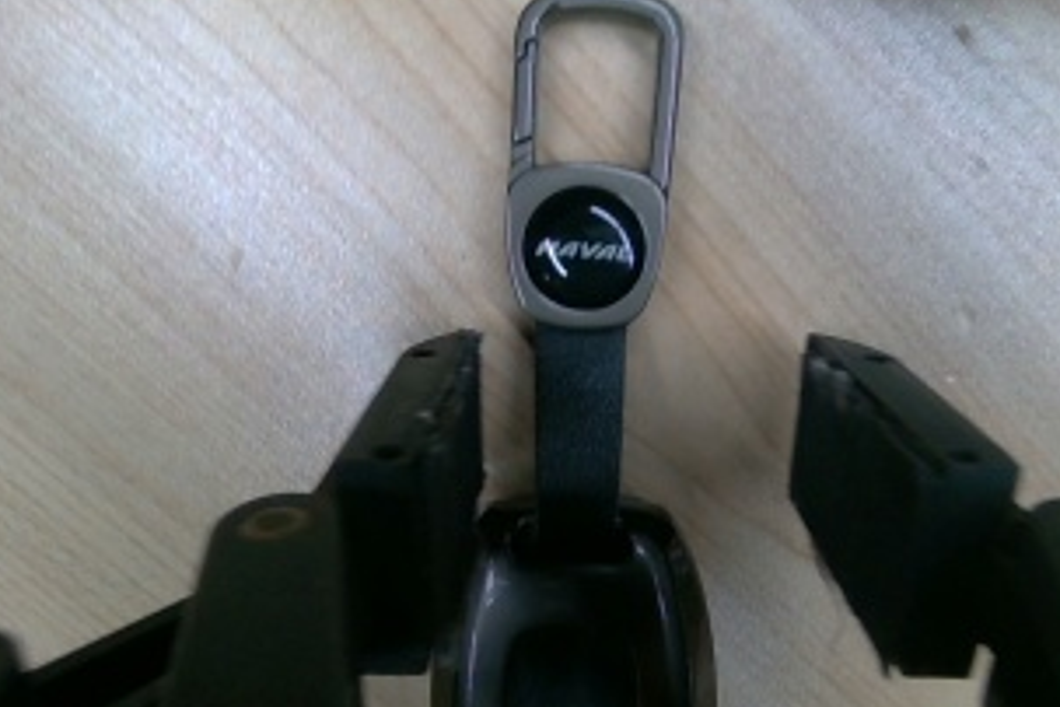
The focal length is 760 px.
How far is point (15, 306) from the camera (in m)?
0.110
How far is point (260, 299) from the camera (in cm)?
10.9
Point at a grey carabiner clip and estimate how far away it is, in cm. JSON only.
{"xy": [589, 208], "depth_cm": 9.2}
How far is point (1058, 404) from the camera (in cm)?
11.2
